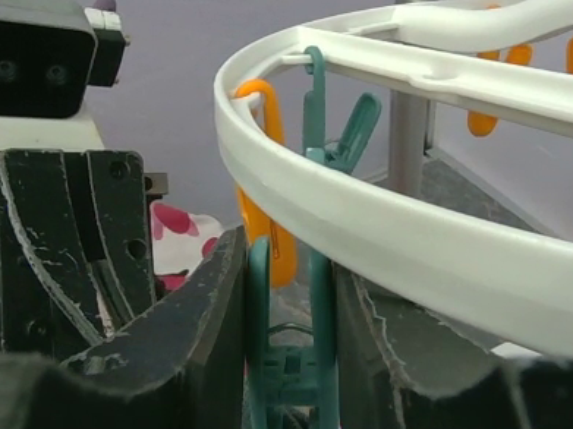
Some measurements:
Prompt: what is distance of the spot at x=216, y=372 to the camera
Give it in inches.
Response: Roughly 3.6 inches

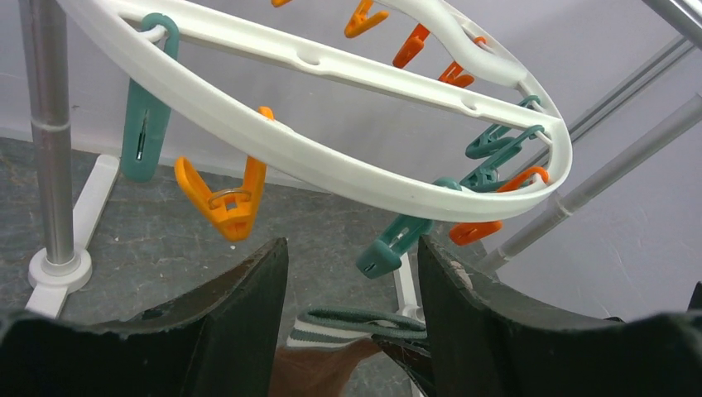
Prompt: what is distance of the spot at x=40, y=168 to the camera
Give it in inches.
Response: Roughly 11.8 inches

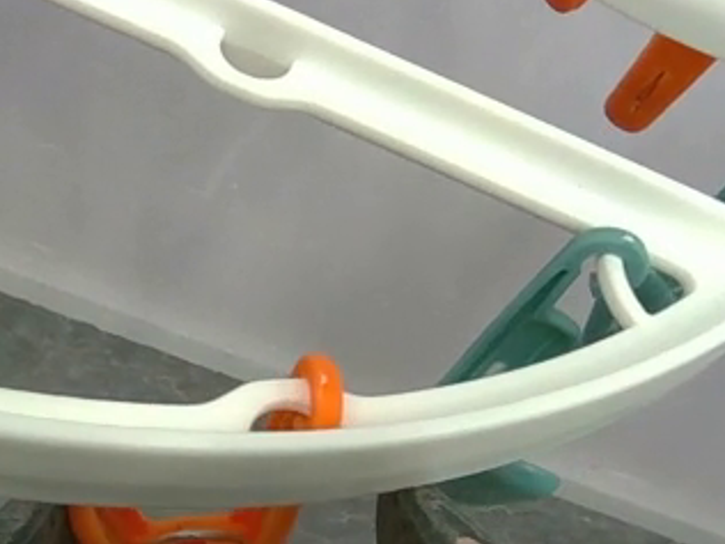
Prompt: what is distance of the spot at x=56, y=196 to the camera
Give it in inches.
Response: Roughly 24.0 inches

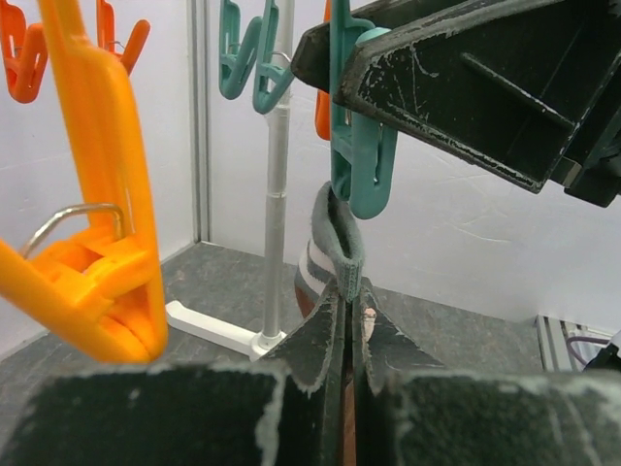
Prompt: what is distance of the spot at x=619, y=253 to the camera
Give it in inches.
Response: Roughly 26.3 inches

